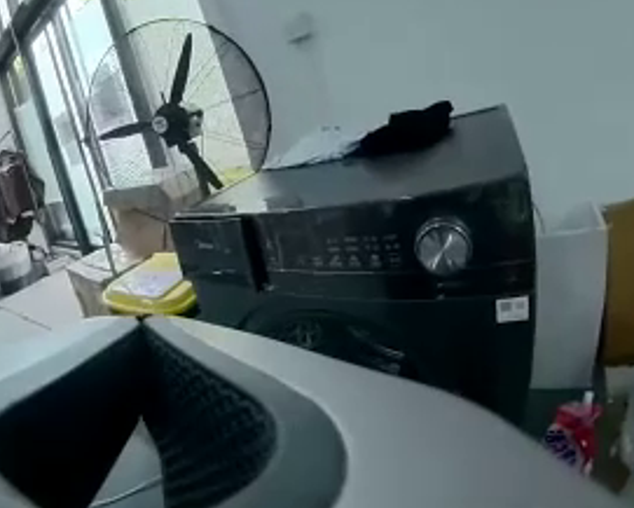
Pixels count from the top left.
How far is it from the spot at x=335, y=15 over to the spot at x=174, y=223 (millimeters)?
922 mm
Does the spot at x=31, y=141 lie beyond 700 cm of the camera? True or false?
False
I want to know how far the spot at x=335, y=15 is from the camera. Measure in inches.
42.7 in
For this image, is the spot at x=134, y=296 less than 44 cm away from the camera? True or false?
False
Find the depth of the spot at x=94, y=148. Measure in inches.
93.7 in
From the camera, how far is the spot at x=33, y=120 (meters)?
2.730 m
